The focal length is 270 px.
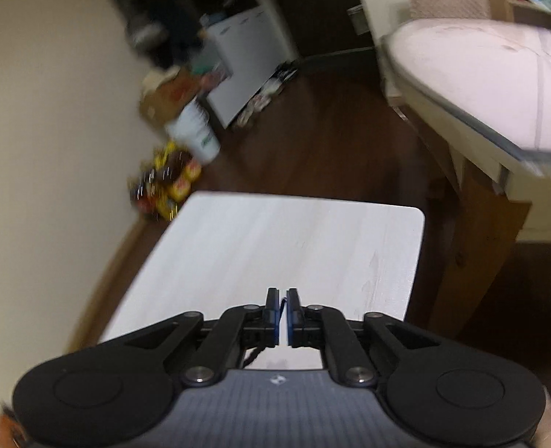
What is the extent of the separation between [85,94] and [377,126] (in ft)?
5.95

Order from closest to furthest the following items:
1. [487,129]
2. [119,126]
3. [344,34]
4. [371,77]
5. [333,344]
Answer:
[333,344]
[487,129]
[119,126]
[371,77]
[344,34]

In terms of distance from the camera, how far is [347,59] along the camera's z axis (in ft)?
7.70

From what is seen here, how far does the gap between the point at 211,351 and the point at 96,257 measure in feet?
5.81

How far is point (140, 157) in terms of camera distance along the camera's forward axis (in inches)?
65.74

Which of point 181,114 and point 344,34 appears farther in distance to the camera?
point 344,34

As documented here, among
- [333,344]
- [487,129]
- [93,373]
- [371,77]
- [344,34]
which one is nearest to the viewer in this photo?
[93,373]

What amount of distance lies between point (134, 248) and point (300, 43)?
8.842 ft

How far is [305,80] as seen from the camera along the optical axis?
2307 millimetres

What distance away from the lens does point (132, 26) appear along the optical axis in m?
1.33

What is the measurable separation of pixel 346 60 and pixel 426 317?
2.60 m

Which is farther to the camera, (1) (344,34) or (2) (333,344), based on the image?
(1) (344,34)

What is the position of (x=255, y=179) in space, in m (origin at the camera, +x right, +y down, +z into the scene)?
(-0.118, -0.255, 1.541)

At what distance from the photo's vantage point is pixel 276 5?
2.27m

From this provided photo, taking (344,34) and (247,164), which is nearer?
(247,164)

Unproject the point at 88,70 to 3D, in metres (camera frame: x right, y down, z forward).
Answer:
(-1.199, -0.994, 1.214)

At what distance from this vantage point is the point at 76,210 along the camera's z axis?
4.292 ft

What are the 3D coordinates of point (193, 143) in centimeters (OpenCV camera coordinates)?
(-57.2, -56.5, 178.8)

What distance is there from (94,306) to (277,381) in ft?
6.04

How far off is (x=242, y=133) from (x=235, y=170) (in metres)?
0.49

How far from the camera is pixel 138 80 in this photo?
5.102ft

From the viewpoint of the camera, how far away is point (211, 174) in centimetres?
176.9

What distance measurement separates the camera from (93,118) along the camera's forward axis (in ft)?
4.37
